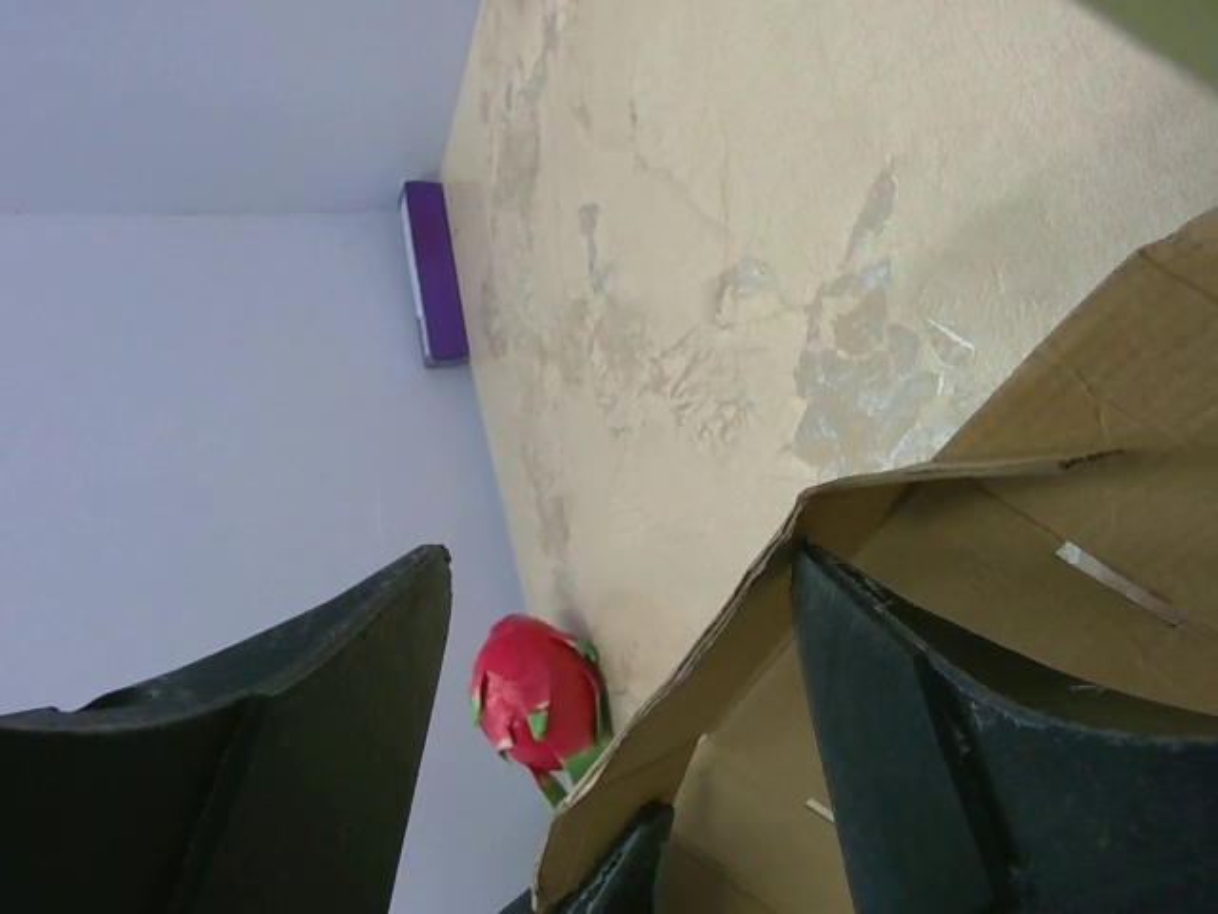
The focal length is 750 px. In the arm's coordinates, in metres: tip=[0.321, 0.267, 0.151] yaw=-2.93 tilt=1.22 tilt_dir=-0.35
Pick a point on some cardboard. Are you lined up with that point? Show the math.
Cardboard: pixel (1089, 461)
Going straight down, the gripper lands at: (904, 501)
Gap right in the image: about 0.026 m
Gap up in the image: about 0.015 m
Image right, in the arm's axes = (cos(yaw), sin(yaw)) = (cos(-2.93), sin(-2.93)) = (-0.978, -0.210)
Image up, in the arm's axes = (-sin(yaw), cos(yaw)) = (0.210, -0.978)
Move = gap right * image right + gap up * image up = 0.026 * (-0.978, -0.210) + 0.015 * (0.210, -0.978) = (-0.022, -0.020) m
New position = tip + move = (0.321, 0.267) + (-0.022, -0.020) = (0.299, 0.247) m
Distance to move = sqrt((-0.022)^2 + (-0.020)^2) = 0.030 m
Lined up (within 0.02 m)? 0.030 >= 0.02, so no
